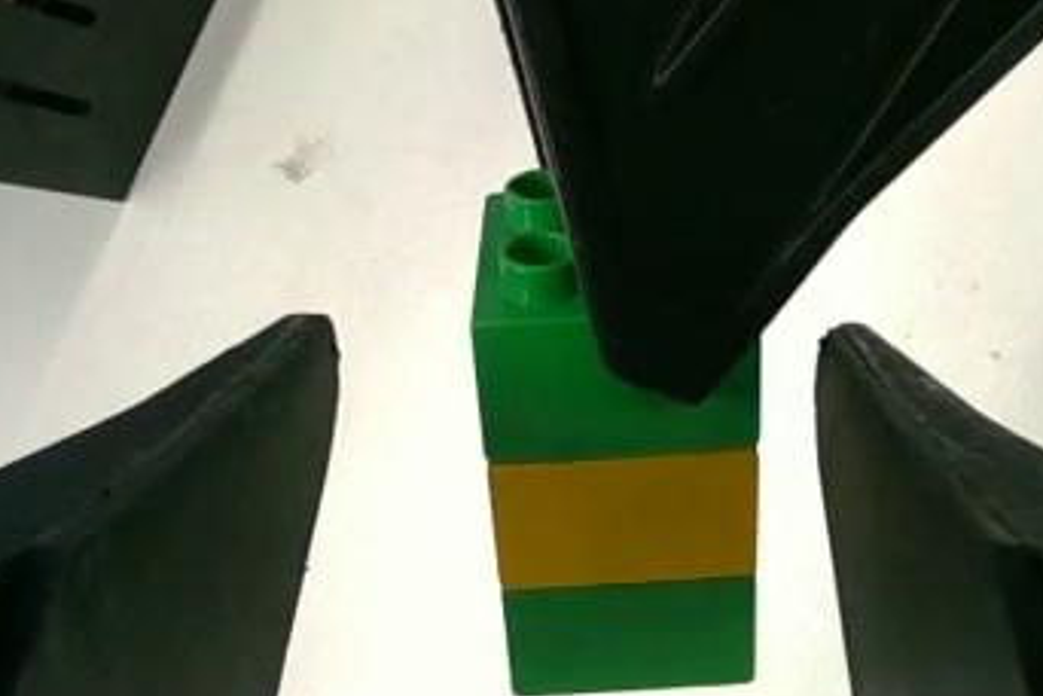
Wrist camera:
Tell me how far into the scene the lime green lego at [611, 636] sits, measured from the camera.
0.147 m
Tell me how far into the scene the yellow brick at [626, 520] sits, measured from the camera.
0.138 m
